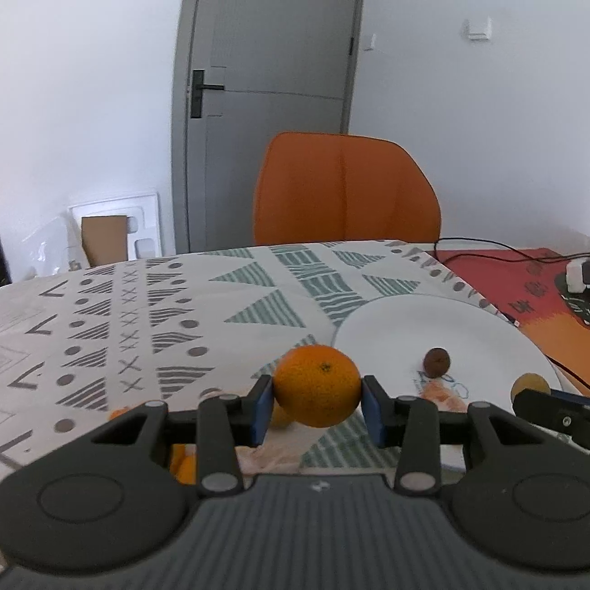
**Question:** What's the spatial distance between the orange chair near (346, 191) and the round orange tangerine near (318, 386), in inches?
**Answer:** 29 inches

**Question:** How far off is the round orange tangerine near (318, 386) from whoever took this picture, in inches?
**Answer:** 5 inches

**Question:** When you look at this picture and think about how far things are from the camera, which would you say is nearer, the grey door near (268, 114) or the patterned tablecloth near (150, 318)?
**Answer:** the patterned tablecloth

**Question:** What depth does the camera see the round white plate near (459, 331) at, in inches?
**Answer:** 13 inches

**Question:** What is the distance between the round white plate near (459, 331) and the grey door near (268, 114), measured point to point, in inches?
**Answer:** 59 inches

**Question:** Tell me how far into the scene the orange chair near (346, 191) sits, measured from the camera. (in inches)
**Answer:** 31 inches

